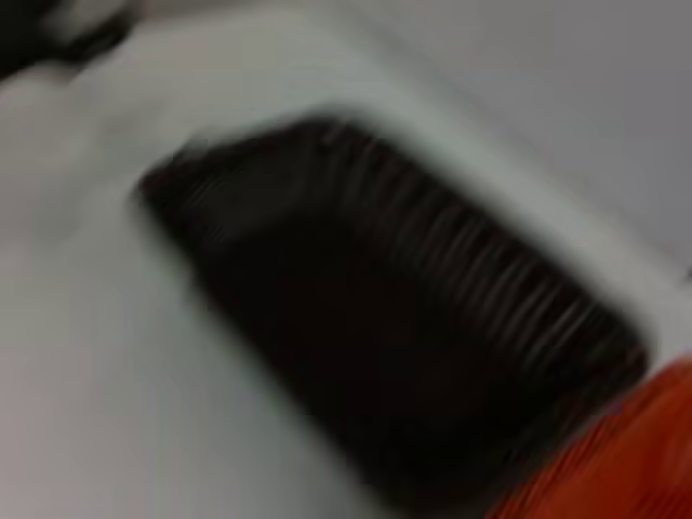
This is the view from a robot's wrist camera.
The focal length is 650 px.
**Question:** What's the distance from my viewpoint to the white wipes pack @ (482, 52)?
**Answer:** I can't answer that: there isn't a white wipes pack in the photo.

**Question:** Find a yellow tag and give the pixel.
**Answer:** This image doesn't seem to have a yellow tag in it.

